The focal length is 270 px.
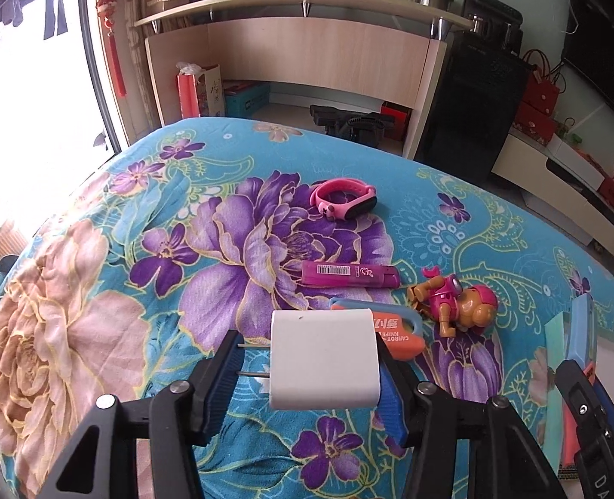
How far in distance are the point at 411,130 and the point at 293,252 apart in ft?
3.262

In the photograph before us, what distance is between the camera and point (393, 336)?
165 millimetres

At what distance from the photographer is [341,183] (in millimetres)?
276

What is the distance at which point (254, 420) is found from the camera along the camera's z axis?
0.139 m

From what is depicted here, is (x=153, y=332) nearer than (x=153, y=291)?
Yes

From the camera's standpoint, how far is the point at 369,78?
109.5cm

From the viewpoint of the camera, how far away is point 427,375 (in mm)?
166

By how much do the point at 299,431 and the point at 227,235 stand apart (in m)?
0.174

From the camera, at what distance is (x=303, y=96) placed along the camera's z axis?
144.5 centimetres

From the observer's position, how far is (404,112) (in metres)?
1.169

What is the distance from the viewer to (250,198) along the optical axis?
26.8 centimetres

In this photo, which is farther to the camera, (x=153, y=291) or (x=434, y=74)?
(x=434, y=74)

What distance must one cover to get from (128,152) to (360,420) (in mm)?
458

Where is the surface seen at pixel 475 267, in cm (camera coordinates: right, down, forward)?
(17.1, 1.6, 22.9)

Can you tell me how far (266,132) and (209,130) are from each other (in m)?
0.095

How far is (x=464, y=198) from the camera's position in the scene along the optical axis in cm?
28.9

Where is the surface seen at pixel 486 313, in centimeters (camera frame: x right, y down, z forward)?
(13.5, 4.6, 16.1)

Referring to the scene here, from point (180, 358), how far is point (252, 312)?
6.4cm

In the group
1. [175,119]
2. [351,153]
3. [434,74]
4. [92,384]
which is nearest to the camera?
[92,384]

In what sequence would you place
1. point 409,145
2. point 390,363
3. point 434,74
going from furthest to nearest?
point 409,145 > point 434,74 > point 390,363

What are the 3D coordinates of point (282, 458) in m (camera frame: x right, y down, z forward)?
(-0.014, 0.127, 0.123)

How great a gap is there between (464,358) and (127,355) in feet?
0.869

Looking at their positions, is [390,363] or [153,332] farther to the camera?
[153,332]
